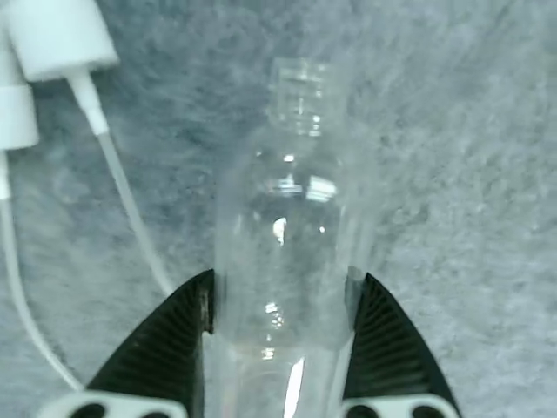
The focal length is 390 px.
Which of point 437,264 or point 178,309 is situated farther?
point 437,264

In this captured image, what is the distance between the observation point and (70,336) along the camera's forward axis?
153 millimetres

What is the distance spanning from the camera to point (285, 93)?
0.116 metres

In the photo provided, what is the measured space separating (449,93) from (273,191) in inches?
2.39

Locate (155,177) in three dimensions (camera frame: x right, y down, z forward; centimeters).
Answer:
(-4.4, -1.1, 12.9)

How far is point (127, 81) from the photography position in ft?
0.386

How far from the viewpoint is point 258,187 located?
12.1 cm

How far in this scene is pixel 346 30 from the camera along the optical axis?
0.369 feet

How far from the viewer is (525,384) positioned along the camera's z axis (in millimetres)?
163

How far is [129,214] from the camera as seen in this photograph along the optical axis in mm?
134

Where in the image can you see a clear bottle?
(287, 200)

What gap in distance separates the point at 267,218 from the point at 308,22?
58mm

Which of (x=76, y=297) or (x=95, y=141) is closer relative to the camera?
(x=95, y=141)

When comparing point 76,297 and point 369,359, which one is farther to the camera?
point 76,297

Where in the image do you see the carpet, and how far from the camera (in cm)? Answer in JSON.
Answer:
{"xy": [470, 174], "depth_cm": 12.9}

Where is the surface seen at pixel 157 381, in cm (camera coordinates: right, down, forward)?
(-2.7, 3.6, 8.2)

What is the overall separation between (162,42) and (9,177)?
6.9 cm

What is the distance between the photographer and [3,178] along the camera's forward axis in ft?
0.407
